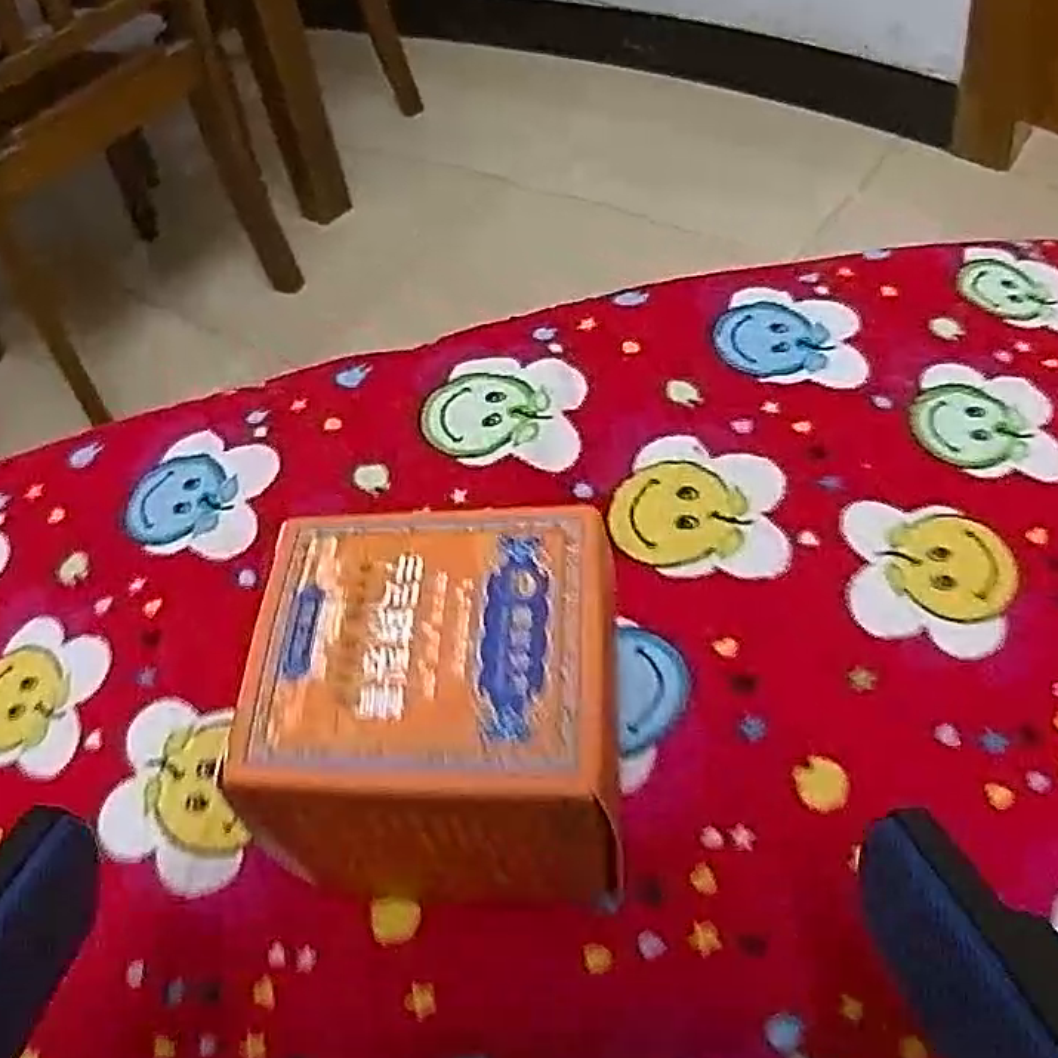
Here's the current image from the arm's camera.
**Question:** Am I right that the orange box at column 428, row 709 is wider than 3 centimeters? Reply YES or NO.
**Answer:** YES.

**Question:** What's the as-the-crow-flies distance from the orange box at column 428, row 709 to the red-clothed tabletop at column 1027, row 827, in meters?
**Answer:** 0.102 meters.

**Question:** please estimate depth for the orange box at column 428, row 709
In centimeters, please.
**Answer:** 11.0 centimeters.

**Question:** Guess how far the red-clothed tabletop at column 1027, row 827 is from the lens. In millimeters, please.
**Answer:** 128 millimeters.

